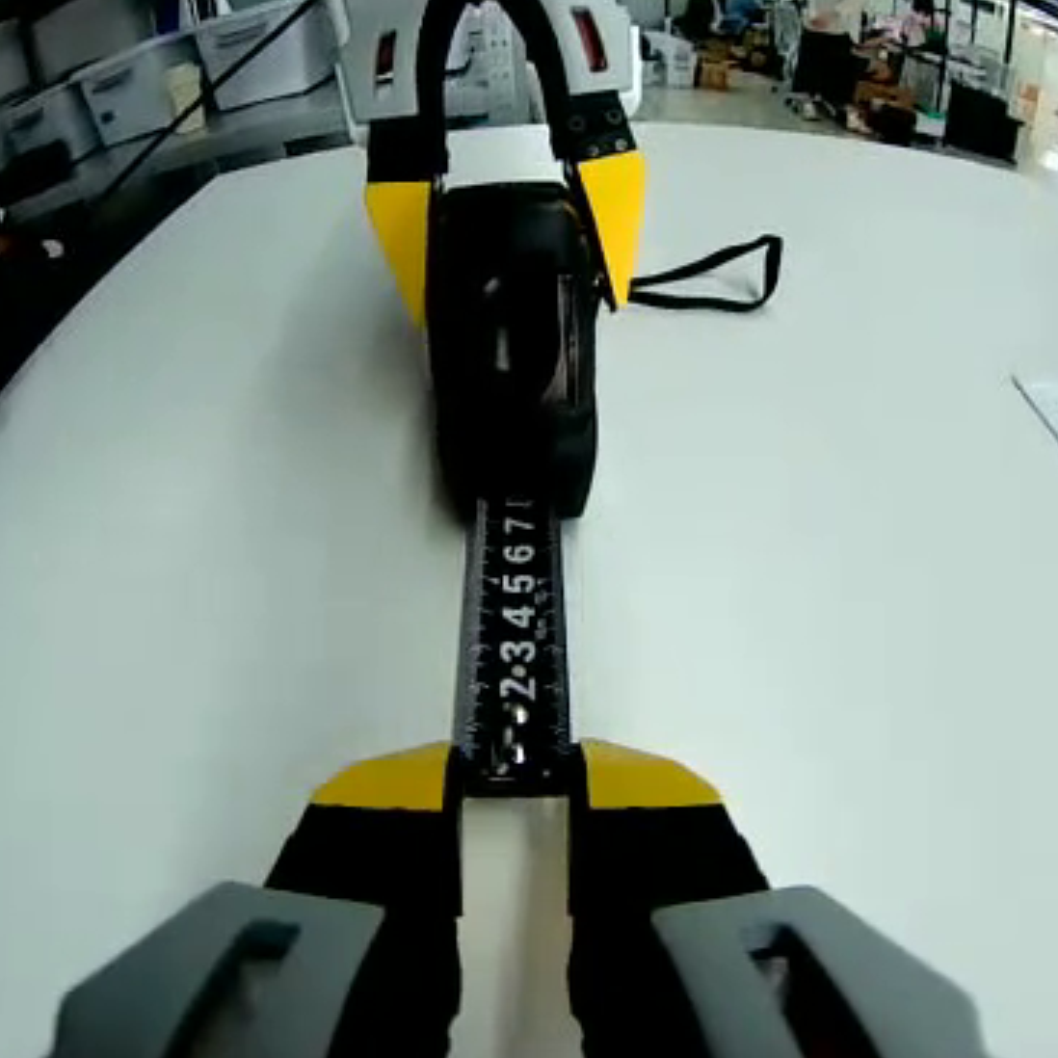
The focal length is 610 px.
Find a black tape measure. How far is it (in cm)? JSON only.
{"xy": [515, 747], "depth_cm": 11.8}
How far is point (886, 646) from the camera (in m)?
0.144
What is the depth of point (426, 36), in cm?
16.0
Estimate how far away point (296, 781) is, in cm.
12.8
